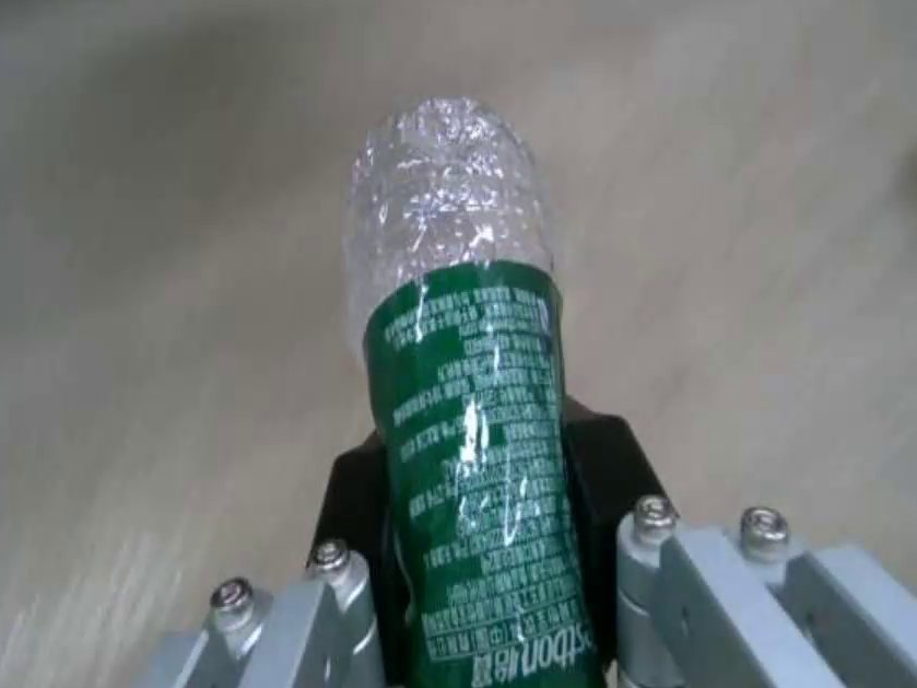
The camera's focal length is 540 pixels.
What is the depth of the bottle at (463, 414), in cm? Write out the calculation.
Real size ≈ 3.6 cm
Edges: (376, 425), (560, 404)
Apparent size = √((560 - 376)² + (425 - 404)²) = 185 px
Distance from the camera = focal length · real size / apparent size = 540 · 3.6 / 185 = 10.5 cm
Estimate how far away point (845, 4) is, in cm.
59.9
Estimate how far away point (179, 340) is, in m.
0.338
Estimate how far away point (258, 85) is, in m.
0.455
